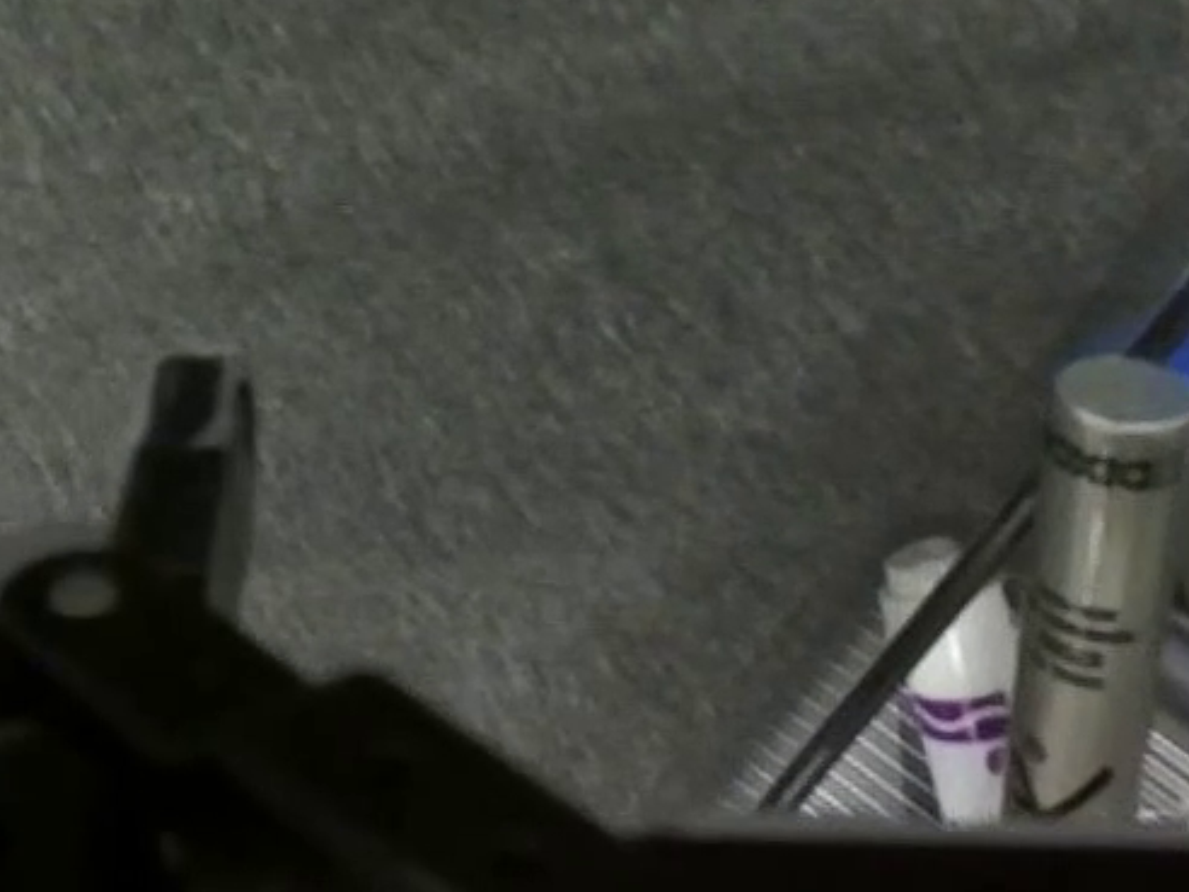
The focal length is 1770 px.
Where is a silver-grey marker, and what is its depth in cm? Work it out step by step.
Pixel: (1124, 421)
Edges: (1028, 578), (1171, 601)
Span in the image = √((1171 - 1028)² + (601 - 578)²) = 145 px
Real span ≈ 1.5 cm
Distance = focal length × real span / span in the image = 1770 × 1.5 / 145 = 18.3 cm
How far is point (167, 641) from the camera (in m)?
0.110
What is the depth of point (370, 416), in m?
0.272
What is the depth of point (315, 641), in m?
0.277
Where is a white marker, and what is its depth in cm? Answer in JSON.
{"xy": [953, 699], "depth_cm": 24.7}
